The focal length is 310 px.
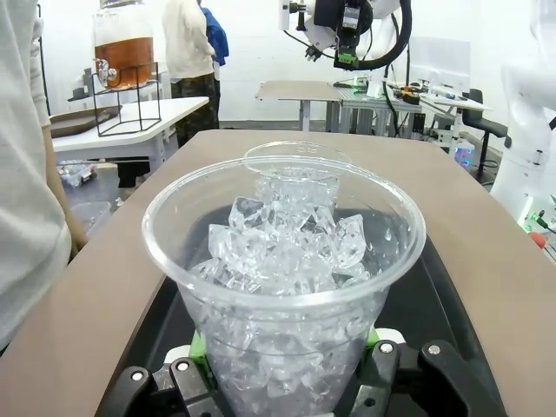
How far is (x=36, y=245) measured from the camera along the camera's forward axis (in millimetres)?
293

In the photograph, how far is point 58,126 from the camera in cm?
79.6

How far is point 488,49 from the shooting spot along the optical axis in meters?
2.991

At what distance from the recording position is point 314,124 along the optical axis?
12.354 ft

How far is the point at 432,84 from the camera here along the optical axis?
2059 mm

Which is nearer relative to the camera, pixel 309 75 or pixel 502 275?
pixel 502 275

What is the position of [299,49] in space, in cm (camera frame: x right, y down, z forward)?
(19.4, -226.4, 362.9)

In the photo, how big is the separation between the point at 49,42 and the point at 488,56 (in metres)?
6.097

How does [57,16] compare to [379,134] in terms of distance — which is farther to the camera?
[57,16]

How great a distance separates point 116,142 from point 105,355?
605mm

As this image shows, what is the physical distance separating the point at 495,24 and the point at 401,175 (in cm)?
405.4

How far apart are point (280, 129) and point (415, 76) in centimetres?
201.5

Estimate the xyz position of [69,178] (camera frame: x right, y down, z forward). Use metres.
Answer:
(-1.803, -0.390, 2.184)

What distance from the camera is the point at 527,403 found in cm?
16.3

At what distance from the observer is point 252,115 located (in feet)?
13.376

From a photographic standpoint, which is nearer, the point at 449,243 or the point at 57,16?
the point at 449,243

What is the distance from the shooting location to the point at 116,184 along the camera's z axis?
233.2cm
